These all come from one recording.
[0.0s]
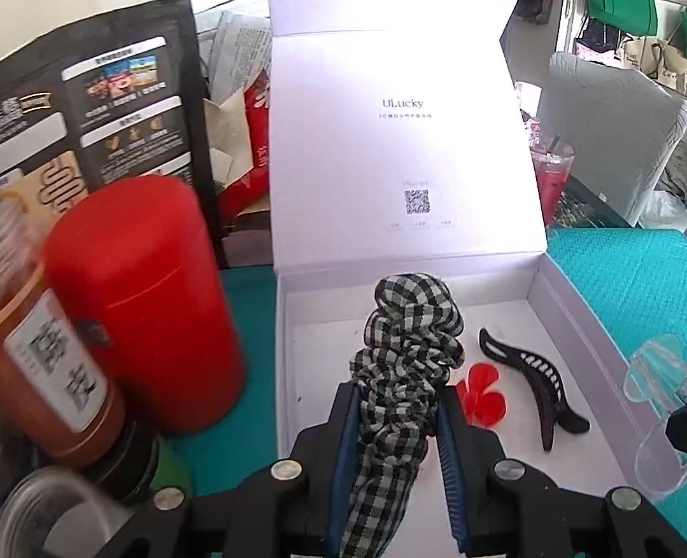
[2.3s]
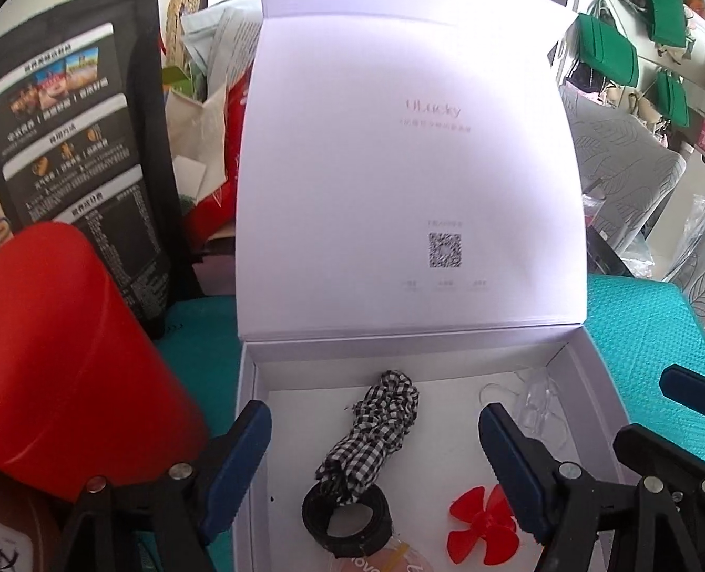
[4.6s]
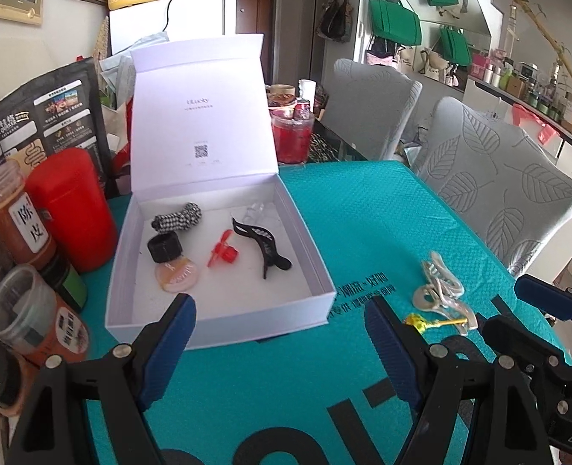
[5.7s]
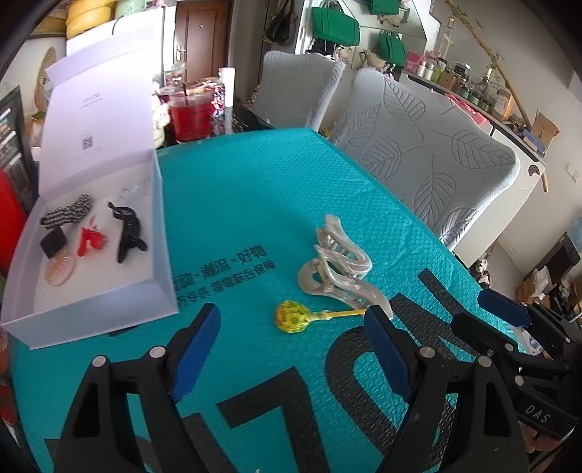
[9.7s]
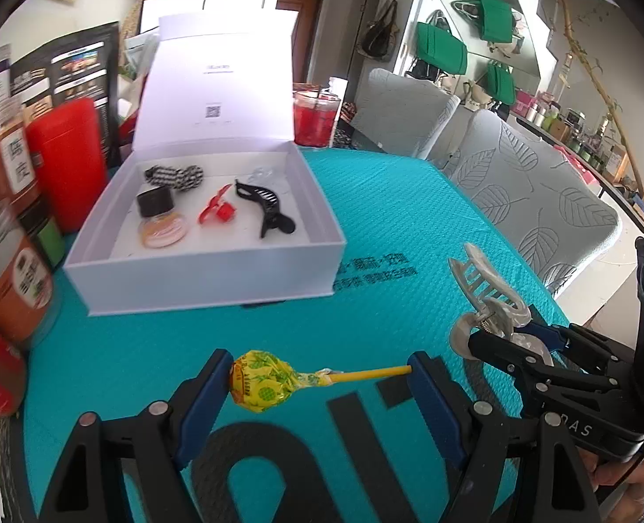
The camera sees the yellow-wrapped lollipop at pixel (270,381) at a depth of 96 millimetres.
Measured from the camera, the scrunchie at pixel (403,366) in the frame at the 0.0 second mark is 114 millimetres away.
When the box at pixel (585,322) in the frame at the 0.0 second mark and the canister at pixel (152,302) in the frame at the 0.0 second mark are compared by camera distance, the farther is the box.
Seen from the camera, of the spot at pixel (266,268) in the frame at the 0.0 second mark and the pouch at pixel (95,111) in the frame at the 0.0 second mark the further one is the spot at pixel (266,268) in the frame at the 0.0 second mark.
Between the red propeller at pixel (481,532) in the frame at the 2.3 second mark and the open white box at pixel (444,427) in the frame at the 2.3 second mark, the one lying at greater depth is the open white box.
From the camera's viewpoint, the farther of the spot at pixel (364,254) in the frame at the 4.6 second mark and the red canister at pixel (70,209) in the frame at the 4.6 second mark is the spot at pixel (364,254) in the frame at the 4.6 second mark.
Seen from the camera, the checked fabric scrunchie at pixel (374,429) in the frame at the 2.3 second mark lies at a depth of 152 millimetres.
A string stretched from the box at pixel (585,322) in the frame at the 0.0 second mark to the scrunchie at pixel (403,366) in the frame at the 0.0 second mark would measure 210 millimetres.
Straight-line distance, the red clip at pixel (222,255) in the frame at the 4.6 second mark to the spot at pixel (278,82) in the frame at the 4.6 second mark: 3771 millimetres.
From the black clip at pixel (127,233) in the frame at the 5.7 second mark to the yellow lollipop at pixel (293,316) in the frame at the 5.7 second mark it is 193 millimetres.
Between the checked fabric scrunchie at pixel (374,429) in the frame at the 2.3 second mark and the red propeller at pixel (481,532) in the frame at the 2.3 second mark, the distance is 83 millimetres.
